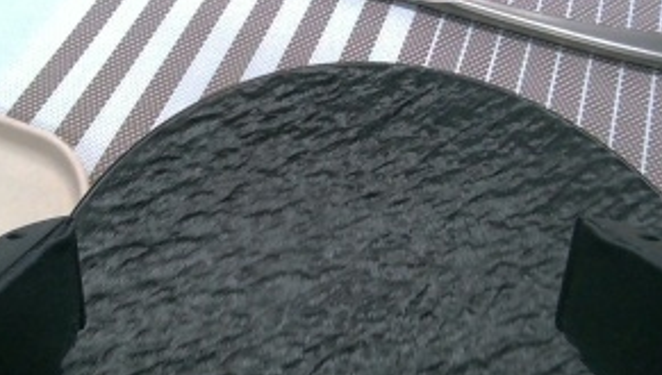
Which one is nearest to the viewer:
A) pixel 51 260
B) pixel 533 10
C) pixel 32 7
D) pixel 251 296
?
pixel 51 260

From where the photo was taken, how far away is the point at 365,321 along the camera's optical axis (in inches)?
5.89

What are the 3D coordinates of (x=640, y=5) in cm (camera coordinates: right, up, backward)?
(13.7, 8.1, -24.0)

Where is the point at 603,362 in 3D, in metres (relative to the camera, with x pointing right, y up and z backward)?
(0.046, -0.030, -0.088)

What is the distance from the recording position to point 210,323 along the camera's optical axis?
14.1 centimetres

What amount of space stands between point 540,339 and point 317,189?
0.265ft

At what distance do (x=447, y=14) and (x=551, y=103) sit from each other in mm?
59

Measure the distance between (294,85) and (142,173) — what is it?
6.1 centimetres

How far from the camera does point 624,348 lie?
84 millimetres

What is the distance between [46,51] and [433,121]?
0.527ft

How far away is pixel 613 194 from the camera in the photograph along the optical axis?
0.554 ft

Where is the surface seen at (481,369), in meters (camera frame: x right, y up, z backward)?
(0.043, -0.053, -0.147)

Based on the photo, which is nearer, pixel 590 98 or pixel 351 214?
pixel 351 214

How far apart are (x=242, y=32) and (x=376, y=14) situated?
60 mm

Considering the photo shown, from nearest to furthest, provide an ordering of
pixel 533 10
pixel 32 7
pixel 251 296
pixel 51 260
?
pixel 51 260 → pixel 251 296 → pixel 32 7 → pixel 533 10

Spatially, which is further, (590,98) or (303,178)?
(590,98)

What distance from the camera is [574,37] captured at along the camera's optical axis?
0.222m

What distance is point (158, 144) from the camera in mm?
159

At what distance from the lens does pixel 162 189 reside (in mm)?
154

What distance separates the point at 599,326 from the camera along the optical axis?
89mm

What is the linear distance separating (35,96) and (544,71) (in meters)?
0.209

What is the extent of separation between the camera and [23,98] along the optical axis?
0.186 m

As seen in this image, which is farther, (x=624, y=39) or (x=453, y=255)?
(x=624, y=39)
